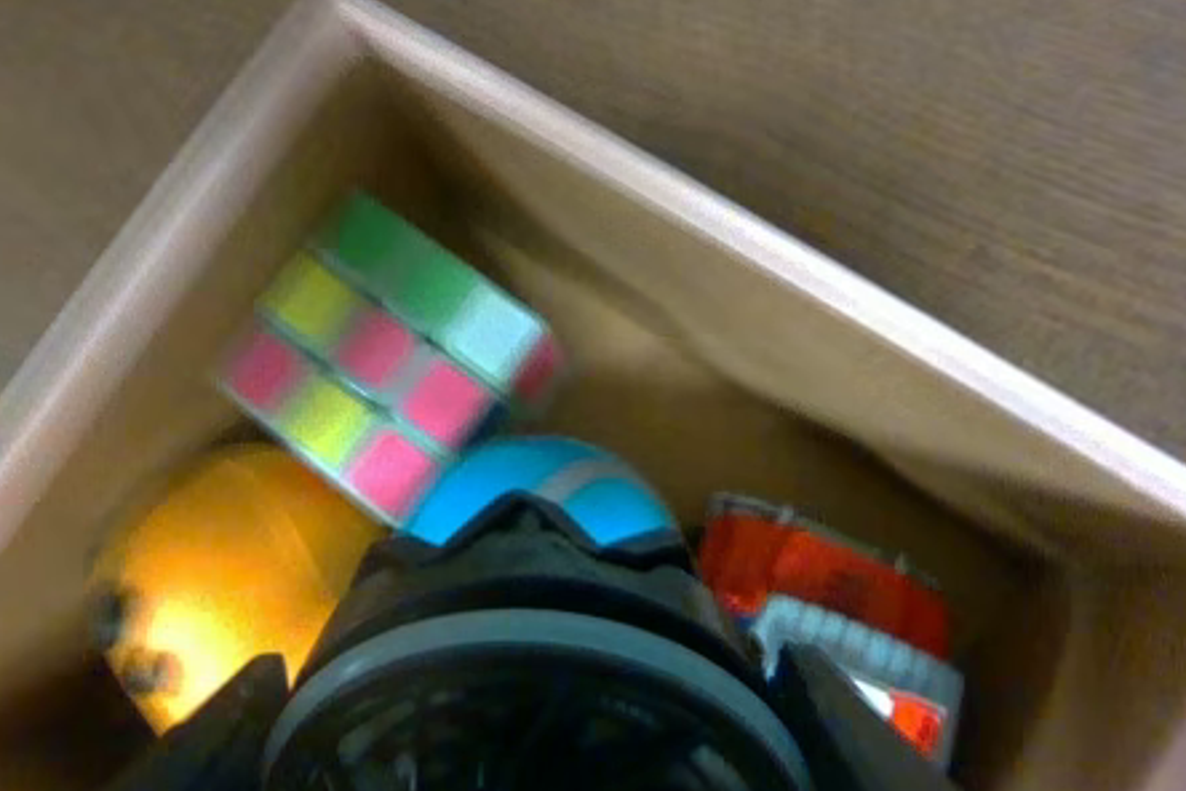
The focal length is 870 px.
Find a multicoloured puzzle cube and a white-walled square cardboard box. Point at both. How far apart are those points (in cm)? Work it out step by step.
Multicoloured puzzle cube: pixel (393, 356), depth ≈ 19.9 cm
White-walled square cardboard box: pixel (1147, 623), depth ≈ 15.1 cm
Gap across the image ≈ 14.7 cm
Depth gap = 19.9 − 15.1 = 4.8 cm
Total distance = √(gap across the image² + depth gap²) = √(14.7² + 4.8²) = 15.5 cm
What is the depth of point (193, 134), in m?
0.29
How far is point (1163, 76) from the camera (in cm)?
24.4
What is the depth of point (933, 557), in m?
0.22
